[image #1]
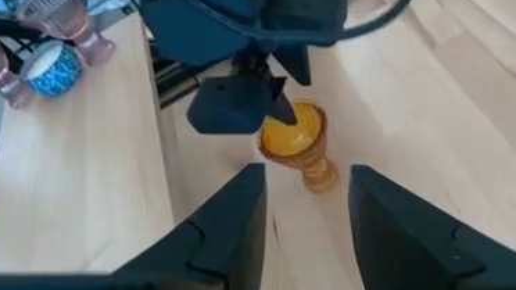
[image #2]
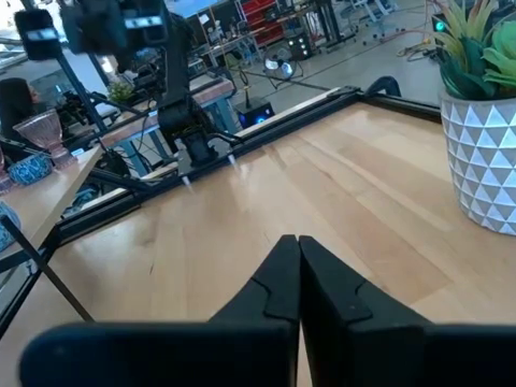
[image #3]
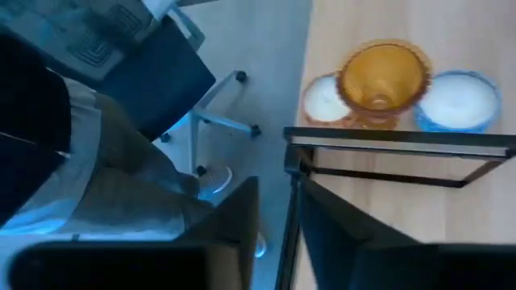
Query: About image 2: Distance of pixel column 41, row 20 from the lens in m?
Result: around 0.455 metres
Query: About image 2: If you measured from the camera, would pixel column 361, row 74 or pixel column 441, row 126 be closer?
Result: pixel column 441, row 126
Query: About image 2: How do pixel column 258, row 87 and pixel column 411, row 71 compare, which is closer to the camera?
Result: pixel column 411, row 71
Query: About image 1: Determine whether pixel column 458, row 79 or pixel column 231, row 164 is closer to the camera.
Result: pixel column 458, row 79
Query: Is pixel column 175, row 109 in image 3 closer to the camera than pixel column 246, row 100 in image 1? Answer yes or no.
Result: no
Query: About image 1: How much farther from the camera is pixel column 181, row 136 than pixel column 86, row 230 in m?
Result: around 0.237 metres
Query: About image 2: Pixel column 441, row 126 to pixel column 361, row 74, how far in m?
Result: around 3.120 metres
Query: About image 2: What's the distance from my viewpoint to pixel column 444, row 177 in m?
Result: around 0.406 metres
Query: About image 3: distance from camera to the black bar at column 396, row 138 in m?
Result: around 0.238 metres
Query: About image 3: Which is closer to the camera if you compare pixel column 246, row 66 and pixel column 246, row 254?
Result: pixel column 246, row 254
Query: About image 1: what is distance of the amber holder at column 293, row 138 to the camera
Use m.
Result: around 0.411 metres
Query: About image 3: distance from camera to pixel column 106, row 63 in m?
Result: around 1.244 metres
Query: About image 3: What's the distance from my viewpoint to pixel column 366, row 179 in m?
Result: around 0.404 metres
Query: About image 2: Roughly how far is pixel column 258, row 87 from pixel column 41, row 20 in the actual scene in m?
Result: around 3.377 metres
